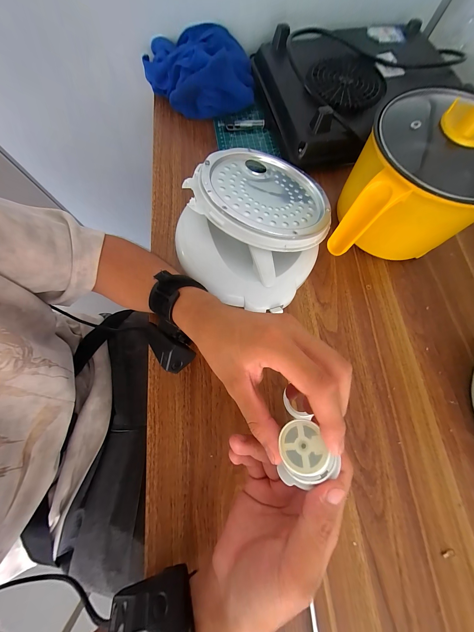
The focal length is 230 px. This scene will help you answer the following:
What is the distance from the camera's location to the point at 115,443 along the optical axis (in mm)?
376

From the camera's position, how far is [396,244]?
0.301 metres

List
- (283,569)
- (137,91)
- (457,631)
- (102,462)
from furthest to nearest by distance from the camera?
(137,91) → (102,462) → (457,631) → (283,569)

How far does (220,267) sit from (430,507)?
36.0 centimetres

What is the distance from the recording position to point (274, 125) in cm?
41.8

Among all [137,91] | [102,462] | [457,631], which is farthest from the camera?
[137,91]

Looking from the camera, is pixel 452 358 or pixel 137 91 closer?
pixel 452 358

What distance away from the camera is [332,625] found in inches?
8.65

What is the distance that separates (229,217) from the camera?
0.882 feet

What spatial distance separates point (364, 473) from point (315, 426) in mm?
179

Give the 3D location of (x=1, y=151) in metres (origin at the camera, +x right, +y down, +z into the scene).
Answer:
(-0.626, -0.438, 0.614)

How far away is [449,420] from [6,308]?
0.512 meters

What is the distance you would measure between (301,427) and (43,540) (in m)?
0.433

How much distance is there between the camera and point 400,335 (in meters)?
0.309

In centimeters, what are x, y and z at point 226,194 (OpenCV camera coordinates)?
(-1.4, -15.6, 29.6)

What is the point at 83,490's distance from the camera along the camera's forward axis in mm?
341

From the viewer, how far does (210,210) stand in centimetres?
27.8

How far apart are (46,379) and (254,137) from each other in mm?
489

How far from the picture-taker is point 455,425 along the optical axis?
0.281 meters

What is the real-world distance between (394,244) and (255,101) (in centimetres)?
37.8

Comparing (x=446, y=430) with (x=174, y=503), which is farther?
(x=446, y=430)

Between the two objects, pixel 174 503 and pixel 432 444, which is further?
pixel 432 444

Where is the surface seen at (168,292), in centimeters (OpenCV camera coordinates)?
(-6.6, -2.3, 22.3)
